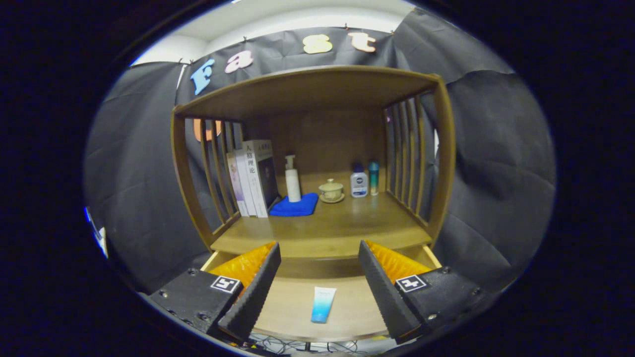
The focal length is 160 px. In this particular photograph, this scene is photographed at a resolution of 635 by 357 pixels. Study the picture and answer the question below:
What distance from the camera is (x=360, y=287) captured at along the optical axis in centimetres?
28.3

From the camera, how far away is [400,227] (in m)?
0.349

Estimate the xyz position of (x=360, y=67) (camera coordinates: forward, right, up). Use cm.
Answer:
(18.5, 6.2, 20.8)

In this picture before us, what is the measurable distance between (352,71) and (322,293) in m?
0.514

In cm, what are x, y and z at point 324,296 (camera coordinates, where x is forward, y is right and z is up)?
(26.9, 0.5, -30.3)

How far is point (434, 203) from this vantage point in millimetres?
273

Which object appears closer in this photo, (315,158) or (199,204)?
(199,204)

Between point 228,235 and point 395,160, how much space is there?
22.28 inches

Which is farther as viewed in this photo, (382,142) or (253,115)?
(382,142)

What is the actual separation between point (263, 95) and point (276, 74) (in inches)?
4.30

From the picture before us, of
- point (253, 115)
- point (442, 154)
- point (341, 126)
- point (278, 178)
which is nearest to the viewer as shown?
point (442, 154)

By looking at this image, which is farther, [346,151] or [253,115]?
[346,151]

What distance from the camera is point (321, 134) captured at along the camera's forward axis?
0.549m

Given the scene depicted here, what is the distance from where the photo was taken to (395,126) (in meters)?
0.424

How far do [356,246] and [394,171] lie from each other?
32.5 centimetres

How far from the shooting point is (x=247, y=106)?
0.342 metres

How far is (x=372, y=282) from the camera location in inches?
3.58

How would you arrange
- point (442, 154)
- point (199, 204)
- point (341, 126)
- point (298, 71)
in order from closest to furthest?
1. point (298, 71)
2. point (442, 154)
3. point (199, 204)
4. point (341, 126)

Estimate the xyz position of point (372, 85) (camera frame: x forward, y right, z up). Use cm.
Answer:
(26.2, 10.5, 22.8)

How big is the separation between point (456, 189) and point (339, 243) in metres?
0.732

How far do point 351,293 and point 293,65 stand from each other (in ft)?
4.052

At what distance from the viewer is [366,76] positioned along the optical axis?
0.711 ft

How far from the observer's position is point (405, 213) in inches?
16.16
